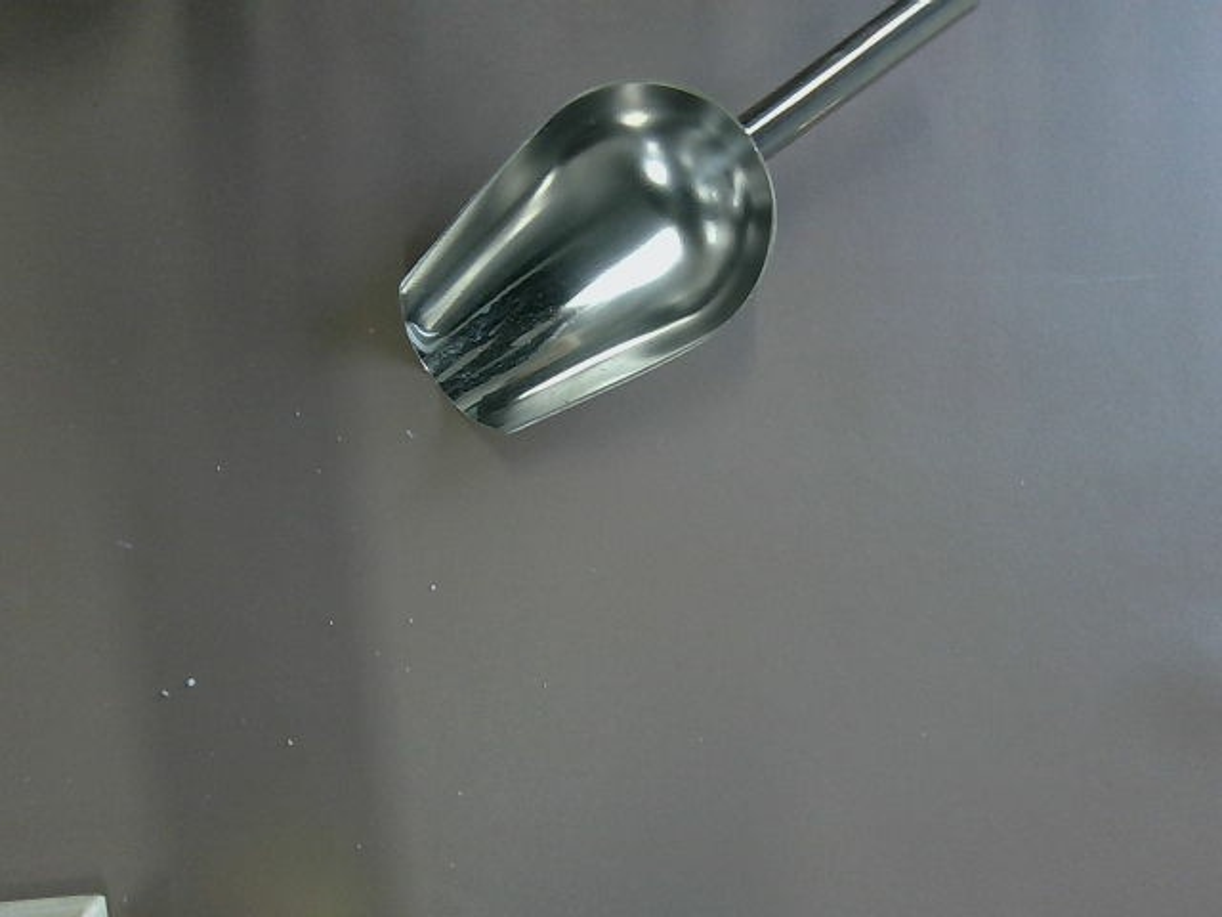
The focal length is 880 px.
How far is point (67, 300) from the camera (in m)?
0.34
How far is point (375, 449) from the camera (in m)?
0.35
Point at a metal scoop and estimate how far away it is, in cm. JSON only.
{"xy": [617, 239], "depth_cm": 33.3}
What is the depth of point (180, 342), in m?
0.34
